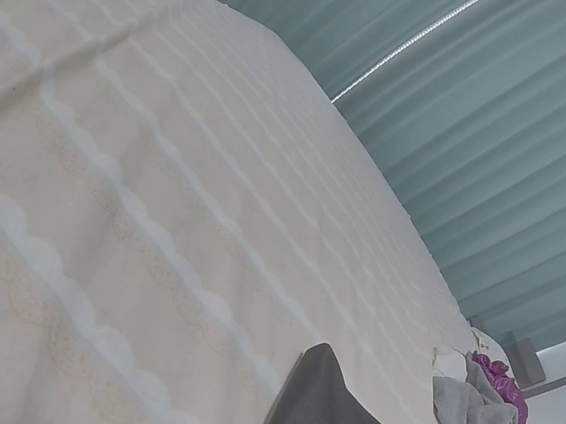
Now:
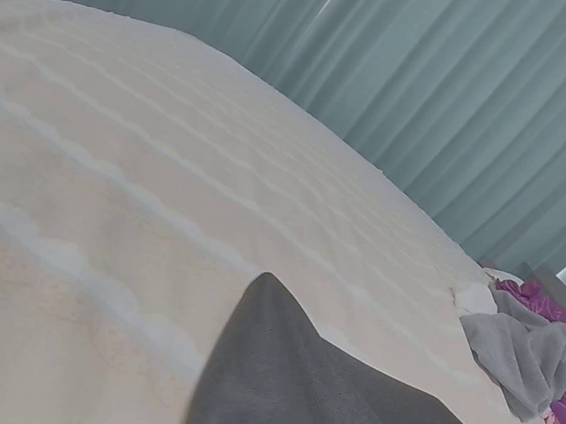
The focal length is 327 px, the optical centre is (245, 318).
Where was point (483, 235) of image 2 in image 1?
[482, 297]
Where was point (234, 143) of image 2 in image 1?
[307, 196]
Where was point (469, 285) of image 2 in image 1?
[450, 352]
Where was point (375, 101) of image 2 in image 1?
[425, 146]
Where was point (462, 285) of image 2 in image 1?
[445, 350]
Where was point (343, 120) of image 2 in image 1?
[390, 155]
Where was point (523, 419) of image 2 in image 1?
out of view
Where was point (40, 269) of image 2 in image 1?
[206, 315]
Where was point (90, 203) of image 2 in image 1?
[227, 262]
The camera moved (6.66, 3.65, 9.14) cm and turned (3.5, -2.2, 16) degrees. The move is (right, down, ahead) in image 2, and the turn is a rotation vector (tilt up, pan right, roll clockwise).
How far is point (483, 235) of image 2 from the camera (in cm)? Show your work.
Same point in image 1: (482, 297)
Lens distortion: too large to triangulate
Depth ≈ 136.1 cm
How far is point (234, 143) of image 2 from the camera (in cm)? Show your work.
Same point in image 1: (307, 196)
Lens distortion: too large to triangulate
Depth ≈ 33.7 cm
